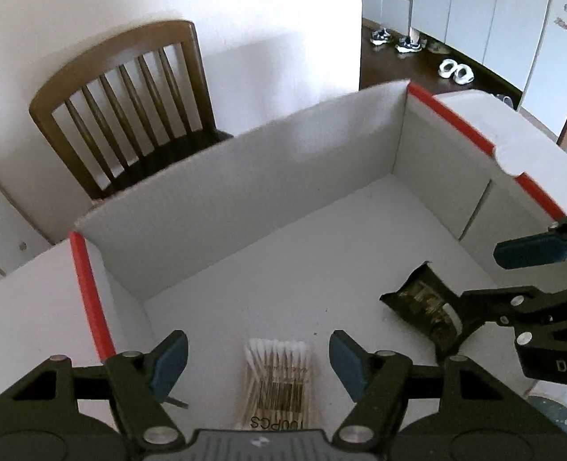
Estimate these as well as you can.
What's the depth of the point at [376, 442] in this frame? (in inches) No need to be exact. Looks like 2 in.
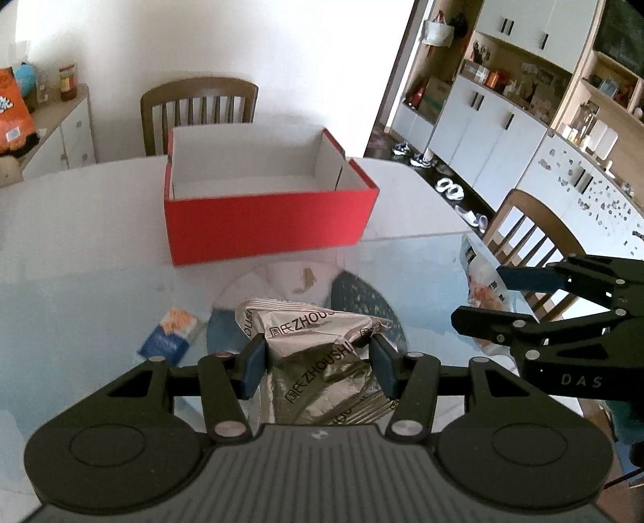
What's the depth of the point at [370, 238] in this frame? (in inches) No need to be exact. Looks like 20 in.
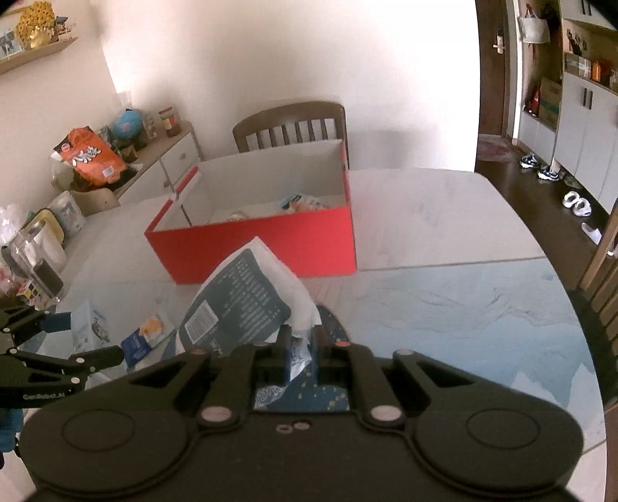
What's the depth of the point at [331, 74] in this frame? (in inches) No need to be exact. Looks like 38 in.
